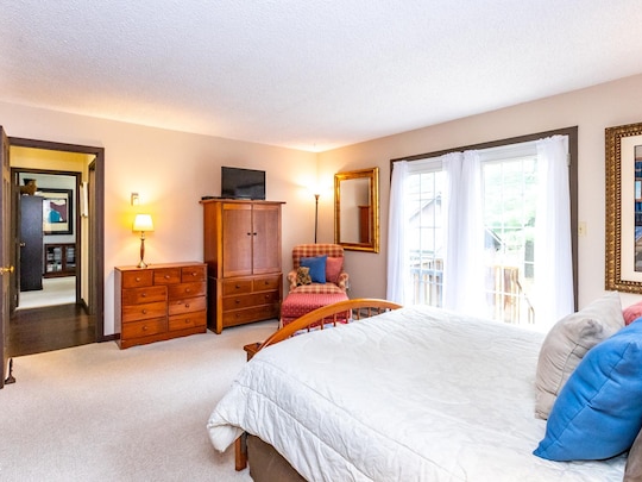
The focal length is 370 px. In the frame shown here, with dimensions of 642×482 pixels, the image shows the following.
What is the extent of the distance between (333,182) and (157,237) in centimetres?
256

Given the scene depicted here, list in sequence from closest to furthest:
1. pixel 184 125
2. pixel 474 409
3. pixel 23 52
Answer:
pixel 474 409 → pixel 23 52 → pixel 184 125

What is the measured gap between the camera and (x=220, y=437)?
5.75 feet

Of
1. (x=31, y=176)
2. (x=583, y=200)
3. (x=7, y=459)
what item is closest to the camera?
(x=7, y=459)

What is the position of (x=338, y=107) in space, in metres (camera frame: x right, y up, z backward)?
(0.17, 1.32, -3.62)

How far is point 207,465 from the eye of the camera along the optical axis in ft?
6.50

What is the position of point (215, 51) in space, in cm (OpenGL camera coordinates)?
(-71, 128, -246)

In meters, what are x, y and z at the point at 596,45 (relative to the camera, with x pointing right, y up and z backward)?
(1.79, 1.27, -2.41)

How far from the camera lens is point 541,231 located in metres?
3.35

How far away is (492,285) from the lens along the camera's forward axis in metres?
3.76

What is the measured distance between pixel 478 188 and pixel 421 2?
2.28m

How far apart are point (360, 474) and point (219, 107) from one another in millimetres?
3381

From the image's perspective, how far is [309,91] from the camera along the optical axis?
10.4ft

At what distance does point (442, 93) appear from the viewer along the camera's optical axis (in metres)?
3.22

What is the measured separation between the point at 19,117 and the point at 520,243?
5.01 m

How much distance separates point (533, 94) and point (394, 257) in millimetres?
2220

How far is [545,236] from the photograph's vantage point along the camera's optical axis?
10.9 ft

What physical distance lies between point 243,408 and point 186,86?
2.60 meters

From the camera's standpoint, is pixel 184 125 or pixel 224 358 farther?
pixel 184 125

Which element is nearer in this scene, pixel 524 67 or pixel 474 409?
pixel 474 409

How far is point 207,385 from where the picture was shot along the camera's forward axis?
9.73 ft

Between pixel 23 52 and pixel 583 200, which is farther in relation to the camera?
pixel 583 200

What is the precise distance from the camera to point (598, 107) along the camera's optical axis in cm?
303
